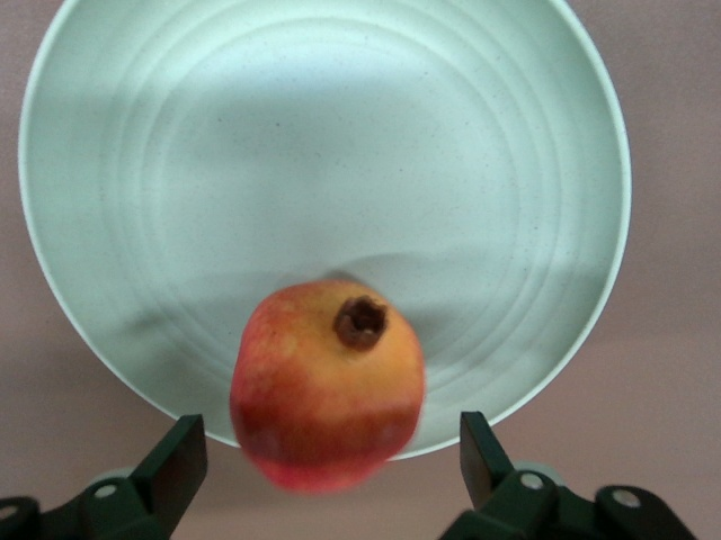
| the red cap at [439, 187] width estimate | not in the image |
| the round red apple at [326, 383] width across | 0.076 m |
